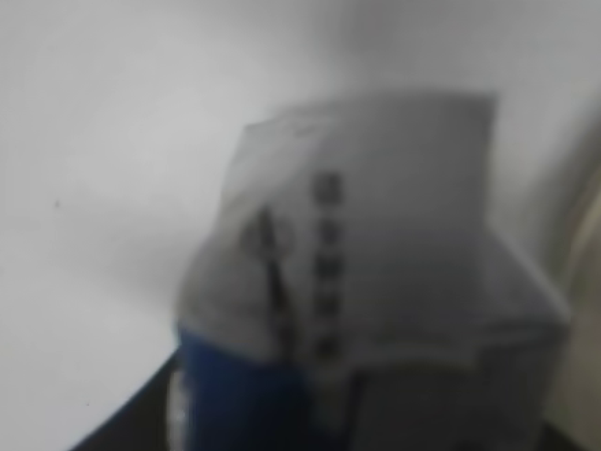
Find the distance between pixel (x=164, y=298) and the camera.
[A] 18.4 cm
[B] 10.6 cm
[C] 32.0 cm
A
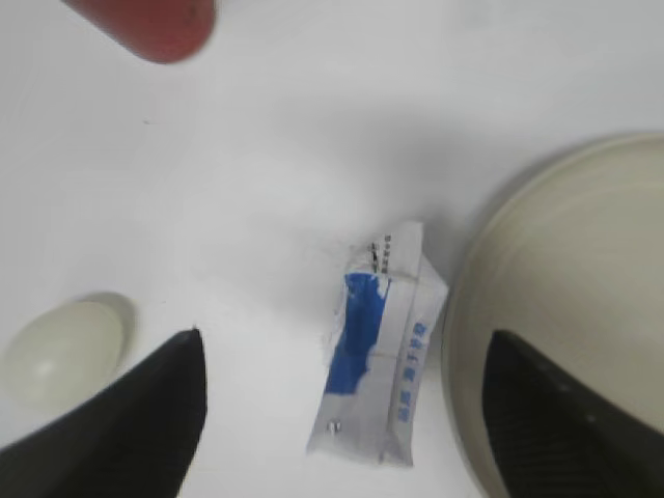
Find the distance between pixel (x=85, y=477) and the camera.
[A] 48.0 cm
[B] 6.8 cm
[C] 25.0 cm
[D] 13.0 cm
B
